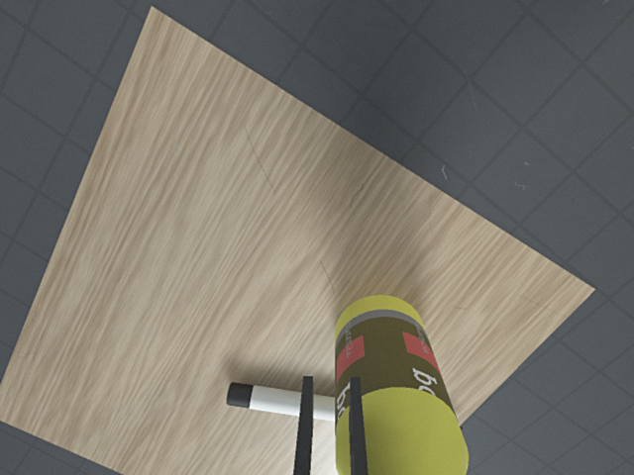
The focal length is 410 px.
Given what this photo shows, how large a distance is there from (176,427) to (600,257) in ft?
0.881

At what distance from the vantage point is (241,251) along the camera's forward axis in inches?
8.66

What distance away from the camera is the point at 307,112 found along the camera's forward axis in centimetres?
19.3

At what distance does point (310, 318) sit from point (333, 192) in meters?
0.074

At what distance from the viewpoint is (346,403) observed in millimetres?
166

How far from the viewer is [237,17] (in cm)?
18.0

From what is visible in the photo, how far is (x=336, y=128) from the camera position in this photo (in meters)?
0.195

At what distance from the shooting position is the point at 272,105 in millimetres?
192

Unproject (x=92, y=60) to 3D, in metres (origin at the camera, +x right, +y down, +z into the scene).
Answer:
(-0.103, -0.081, 0.189)

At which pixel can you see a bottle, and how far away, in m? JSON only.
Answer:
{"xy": [394, 393], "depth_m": 0.156}

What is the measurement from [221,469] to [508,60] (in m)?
0.295

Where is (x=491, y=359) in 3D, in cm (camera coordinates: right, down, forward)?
(10.1, 7.1, 23.8)

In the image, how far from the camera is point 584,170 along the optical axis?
19.8 cm

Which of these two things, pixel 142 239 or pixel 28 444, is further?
pixel 28 444

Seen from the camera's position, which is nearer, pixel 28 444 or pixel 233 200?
pixel 233 200

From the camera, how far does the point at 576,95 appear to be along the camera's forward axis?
0.610ft

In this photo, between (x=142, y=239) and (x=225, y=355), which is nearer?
(x=142, y=239)

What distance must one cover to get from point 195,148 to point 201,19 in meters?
0.057
